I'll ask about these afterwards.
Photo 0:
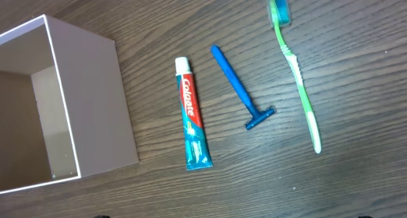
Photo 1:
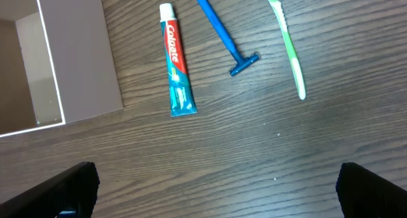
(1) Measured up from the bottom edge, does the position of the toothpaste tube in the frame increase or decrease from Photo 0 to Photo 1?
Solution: Increase
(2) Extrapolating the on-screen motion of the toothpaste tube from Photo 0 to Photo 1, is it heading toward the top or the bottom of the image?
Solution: The top
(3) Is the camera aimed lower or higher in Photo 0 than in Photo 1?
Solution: Higher
